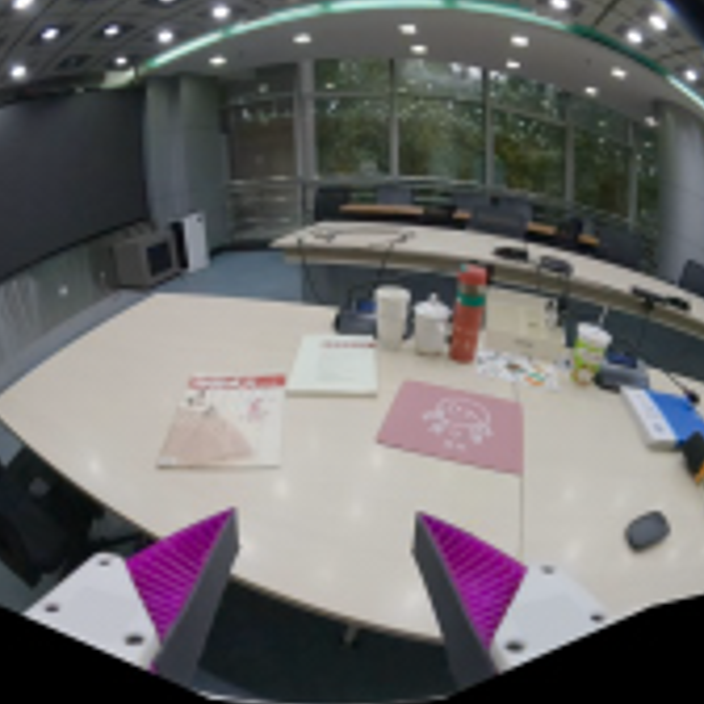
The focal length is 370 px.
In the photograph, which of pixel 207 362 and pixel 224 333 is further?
pixel 224 333

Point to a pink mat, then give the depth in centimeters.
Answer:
(454,425), 64.7 centimeters

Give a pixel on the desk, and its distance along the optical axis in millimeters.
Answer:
(320, 479), 534 millimeters

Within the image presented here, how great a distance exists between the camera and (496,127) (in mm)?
4248

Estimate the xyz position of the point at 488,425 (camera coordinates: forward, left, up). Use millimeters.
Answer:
(645, -257, -132)

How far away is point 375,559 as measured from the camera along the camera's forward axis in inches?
16.20

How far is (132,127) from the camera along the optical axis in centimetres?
334.2

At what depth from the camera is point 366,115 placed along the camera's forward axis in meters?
4.50

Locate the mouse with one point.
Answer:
(647, 530)

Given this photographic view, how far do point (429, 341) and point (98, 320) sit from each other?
3.89 m

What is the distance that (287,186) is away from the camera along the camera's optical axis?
506.4cm

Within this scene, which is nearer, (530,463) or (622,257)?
(530,463)

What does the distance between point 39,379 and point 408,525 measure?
1060 millimetres

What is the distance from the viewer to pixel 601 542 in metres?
0.39

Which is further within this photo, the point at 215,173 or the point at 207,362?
the point at 215,173

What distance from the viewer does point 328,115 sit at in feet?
15.07

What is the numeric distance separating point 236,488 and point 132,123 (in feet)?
16.25

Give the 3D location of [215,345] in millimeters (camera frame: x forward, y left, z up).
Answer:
(929, 360, 21)

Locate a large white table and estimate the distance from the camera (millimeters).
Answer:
(362, 479), 536 millimeters

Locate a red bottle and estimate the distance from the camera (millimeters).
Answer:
(471, 316), 800 millimeters

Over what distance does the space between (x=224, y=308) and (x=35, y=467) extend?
88.9cm

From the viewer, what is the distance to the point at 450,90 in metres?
4.08
